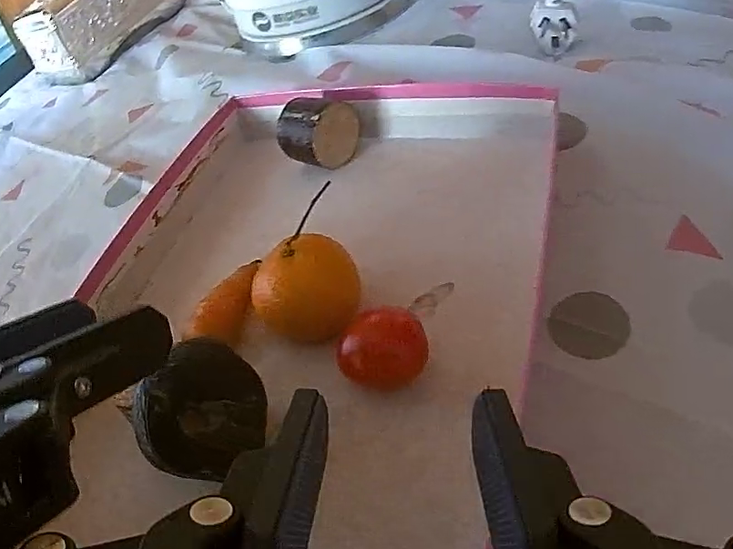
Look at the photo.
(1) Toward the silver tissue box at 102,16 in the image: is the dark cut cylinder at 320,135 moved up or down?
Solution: Up
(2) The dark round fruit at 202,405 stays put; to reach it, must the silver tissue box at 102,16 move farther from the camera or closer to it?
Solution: Closer
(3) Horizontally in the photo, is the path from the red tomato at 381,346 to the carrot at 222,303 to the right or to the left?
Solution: Left
